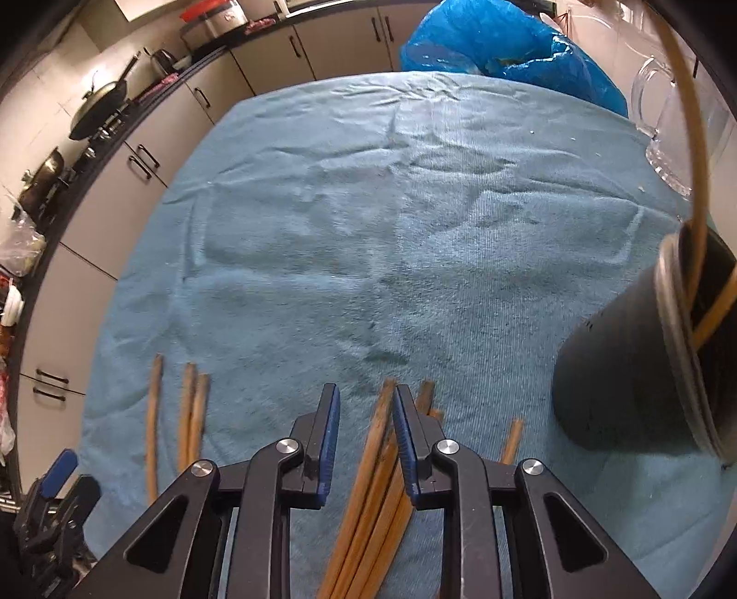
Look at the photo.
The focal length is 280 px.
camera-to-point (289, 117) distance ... 0.26 m
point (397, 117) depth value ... 0.22 m
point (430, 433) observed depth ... 0.08 m
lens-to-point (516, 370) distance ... 0.13 m
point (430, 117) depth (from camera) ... 0.21 m
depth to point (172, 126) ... 0.70 m
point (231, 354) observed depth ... 0.17 m
